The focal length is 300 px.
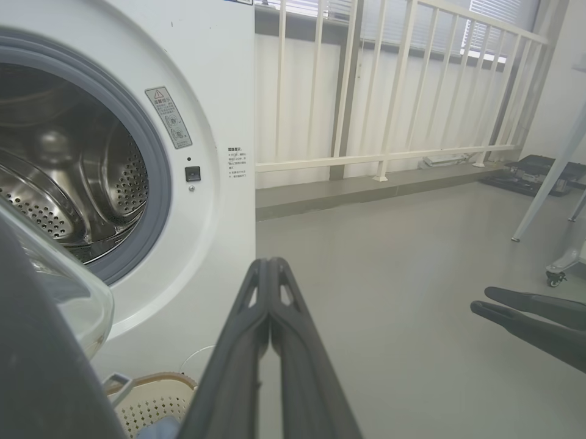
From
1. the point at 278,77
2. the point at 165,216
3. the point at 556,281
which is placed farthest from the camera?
the point at 278,77

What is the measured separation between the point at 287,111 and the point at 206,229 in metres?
1.084

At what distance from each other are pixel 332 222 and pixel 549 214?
117.4cm

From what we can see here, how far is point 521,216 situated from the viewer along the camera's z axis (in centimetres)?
156.0

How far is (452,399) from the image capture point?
631 millimetres

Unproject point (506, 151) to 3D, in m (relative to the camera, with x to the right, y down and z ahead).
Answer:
(1.493, -0.477, 2.143)

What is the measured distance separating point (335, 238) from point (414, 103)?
2.894 feet

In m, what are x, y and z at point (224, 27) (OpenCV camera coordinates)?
(-0.085, -0.238, 0.359)

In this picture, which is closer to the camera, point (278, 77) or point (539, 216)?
point (278, 77)

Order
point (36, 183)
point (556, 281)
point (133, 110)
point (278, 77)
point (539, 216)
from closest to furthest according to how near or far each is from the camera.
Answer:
point (133, 110)
point (36, 183)
point (556, 281)
point (278, 77)
point (539, 216)

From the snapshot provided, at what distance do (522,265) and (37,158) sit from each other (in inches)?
58.94

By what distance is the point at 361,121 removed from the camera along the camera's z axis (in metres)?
1.537

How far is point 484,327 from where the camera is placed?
0.833 m

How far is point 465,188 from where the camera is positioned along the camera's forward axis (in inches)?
75.92

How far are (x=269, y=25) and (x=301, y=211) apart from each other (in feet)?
2.717

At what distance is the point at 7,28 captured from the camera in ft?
0.861

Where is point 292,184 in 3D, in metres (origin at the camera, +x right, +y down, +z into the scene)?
(-0.005, -0.198, 1.709)

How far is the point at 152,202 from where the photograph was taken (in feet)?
1.346

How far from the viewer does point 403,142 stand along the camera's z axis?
1.680m

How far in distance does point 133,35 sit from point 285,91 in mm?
1113

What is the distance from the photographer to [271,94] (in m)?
1.334

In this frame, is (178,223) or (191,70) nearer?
(191,70)

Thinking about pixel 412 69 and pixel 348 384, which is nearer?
pixel 348 384
